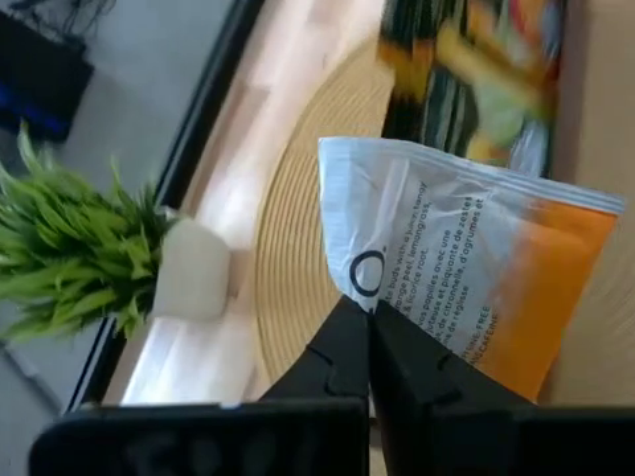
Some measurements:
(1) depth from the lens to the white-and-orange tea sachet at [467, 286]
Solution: About 10.4 cm from the camera.
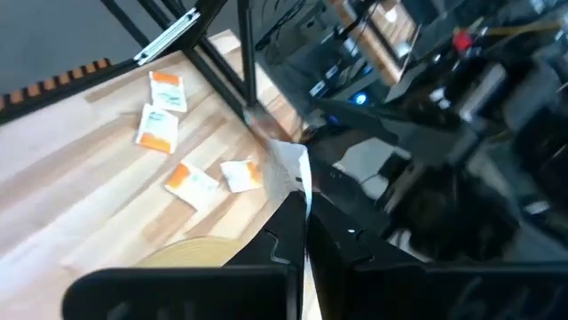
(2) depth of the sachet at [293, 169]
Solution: About 10.3 cm from the camera.
